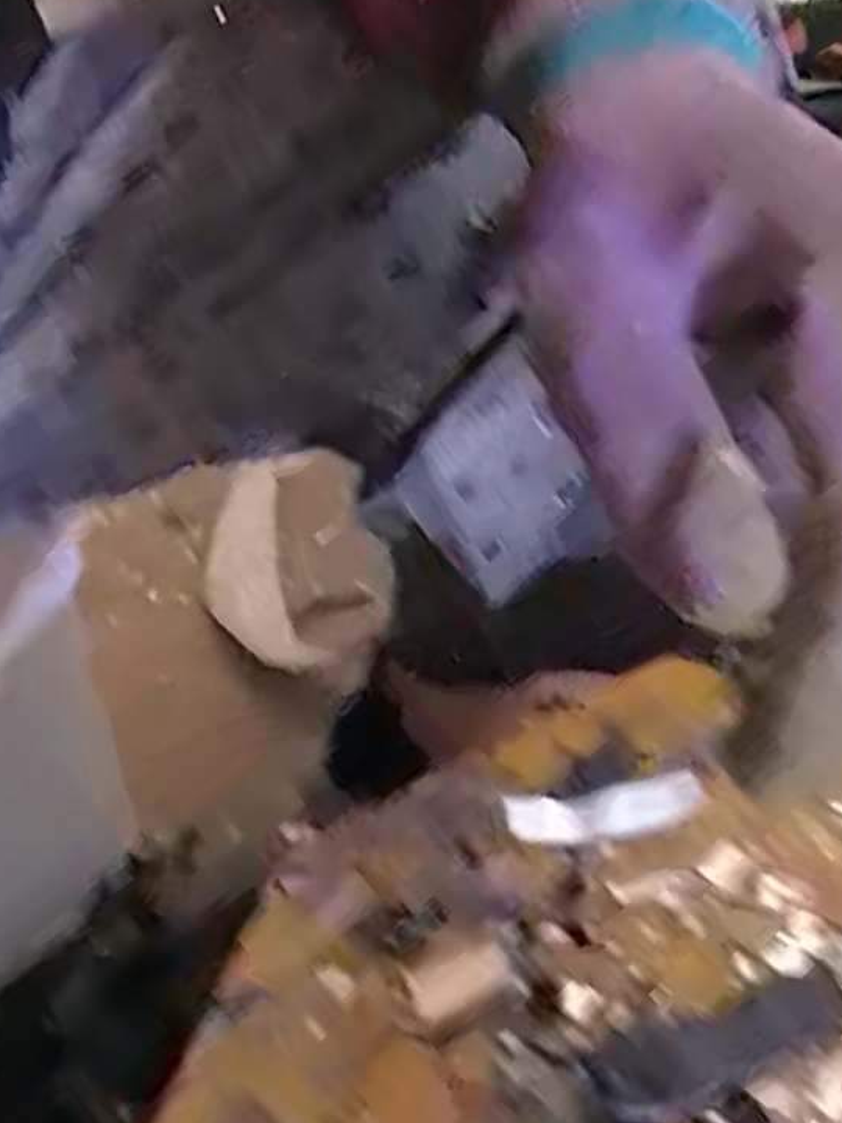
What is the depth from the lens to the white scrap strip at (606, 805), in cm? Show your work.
Edges: (506, 828), (708, 797)
Real span across the line of sight: about 6.3 cm
Apparent span = sqrt((708 - 506)^2 + (828 - 797)^2) = 204 px
Focal length: about 1130 px
Depth = focal length * real span / apparent span = 1130 * 6.3 / 204 = 34.9 cm
